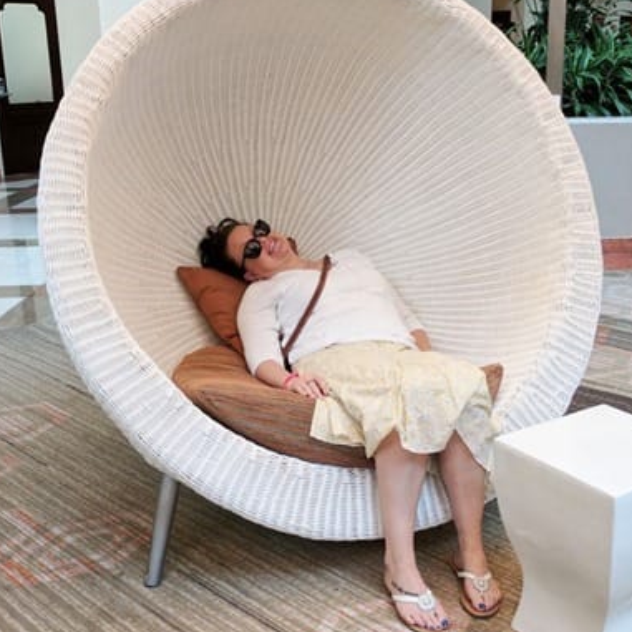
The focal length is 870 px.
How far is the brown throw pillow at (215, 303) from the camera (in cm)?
211.5
